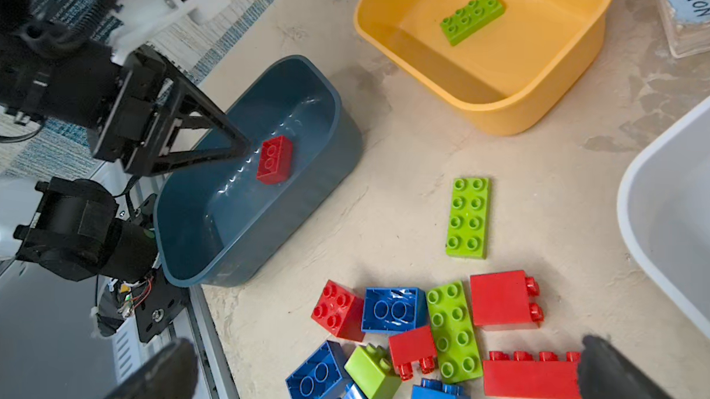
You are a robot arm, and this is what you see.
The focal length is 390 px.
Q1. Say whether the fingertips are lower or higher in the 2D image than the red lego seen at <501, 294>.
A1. lower

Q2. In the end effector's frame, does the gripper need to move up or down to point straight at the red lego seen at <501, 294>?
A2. down

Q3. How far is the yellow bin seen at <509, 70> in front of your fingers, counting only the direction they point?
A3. about 32.3 centimetres

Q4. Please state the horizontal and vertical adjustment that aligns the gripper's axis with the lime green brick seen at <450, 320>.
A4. right 4.5 centimetres and down 15.5 centimetres

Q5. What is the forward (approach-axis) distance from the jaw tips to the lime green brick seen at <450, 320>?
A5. about 14.8 centimetres

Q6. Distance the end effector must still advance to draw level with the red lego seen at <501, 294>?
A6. about 14.3 centimetres

